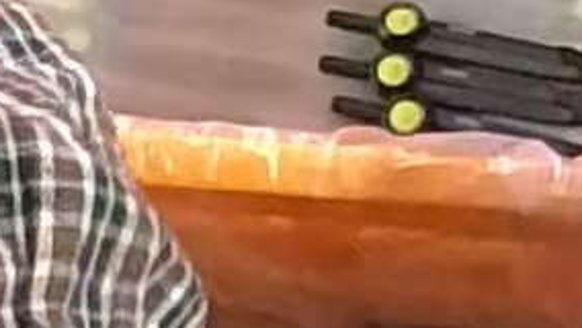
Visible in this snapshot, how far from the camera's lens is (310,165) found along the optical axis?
0.37 m

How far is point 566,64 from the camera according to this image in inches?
23.29

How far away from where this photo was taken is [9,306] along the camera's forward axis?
0.673 ft

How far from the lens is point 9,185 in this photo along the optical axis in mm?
212

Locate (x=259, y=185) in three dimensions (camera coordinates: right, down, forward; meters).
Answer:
(-0.008, 0.006, 0.374)

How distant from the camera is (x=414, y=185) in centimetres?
36.9

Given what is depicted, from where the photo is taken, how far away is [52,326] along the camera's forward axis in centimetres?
20.7

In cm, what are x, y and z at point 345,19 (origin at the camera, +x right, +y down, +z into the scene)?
(2.3, -6.2, 61.4)

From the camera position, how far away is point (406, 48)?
60.6 cm

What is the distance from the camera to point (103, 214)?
21.7 centimetres

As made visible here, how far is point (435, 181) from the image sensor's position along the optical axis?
0.37 m
